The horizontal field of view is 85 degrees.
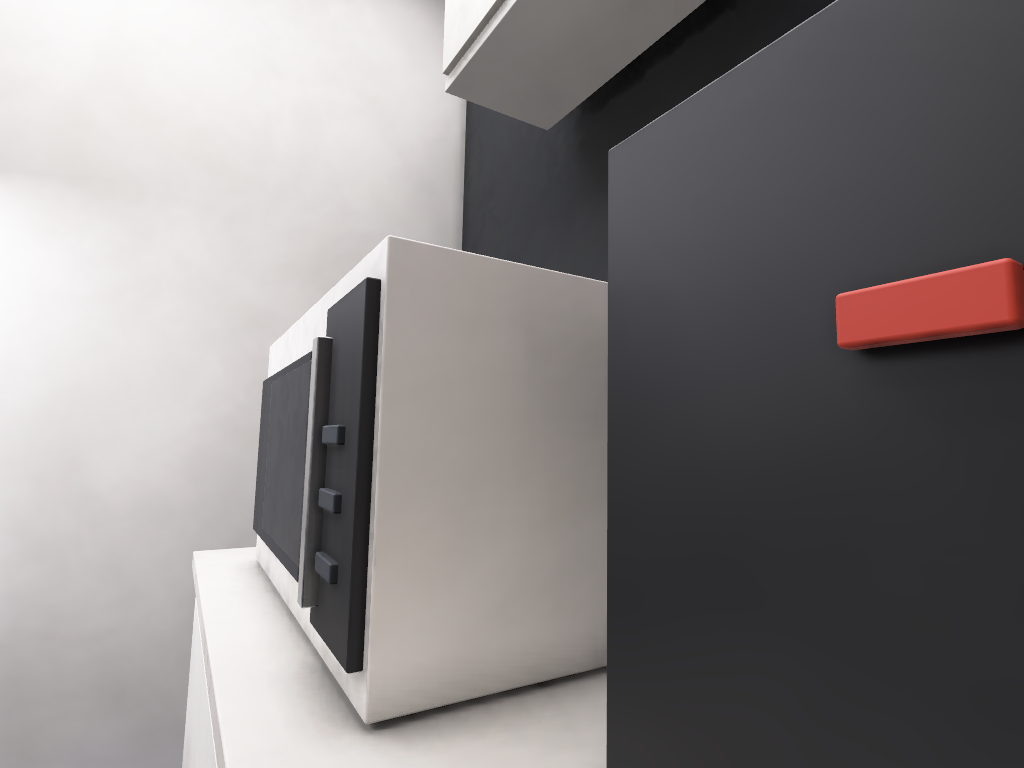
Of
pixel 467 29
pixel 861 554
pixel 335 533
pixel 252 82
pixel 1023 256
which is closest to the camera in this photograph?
pixel 1023 256

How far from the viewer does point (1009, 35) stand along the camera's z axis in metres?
0.169

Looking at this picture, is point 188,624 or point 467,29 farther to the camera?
point 188,624

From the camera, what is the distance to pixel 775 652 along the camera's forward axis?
21.9 cm

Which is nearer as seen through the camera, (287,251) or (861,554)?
(861,554)

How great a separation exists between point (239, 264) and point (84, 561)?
32.63 inches

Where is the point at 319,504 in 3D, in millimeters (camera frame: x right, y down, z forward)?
(-153, 96, 440)

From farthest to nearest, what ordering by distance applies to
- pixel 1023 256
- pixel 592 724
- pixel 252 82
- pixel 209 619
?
pixel 252 82 → pixel 209 619 → pixel 592 724 → pixel 1023 256

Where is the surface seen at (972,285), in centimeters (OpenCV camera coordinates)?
(13.6, -2.9, 16.4)

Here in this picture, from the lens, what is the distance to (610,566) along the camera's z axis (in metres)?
0.303

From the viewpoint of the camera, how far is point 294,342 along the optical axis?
69.3 cm

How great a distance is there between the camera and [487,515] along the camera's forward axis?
41.7cm

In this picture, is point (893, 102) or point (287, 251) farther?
point (287, 251)

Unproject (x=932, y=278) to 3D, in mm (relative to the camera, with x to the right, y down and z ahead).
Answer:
(131, -33, 173)

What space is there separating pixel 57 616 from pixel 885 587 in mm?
1678

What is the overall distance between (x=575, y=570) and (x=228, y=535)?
1328mm

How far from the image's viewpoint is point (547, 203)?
1470 mm

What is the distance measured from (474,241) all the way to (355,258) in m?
0.388

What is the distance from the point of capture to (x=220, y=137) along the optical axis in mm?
1546

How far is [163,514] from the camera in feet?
4.617

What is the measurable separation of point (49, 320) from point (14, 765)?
1000 mm

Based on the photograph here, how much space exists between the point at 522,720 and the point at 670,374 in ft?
0.878

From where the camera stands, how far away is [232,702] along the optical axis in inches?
15.66
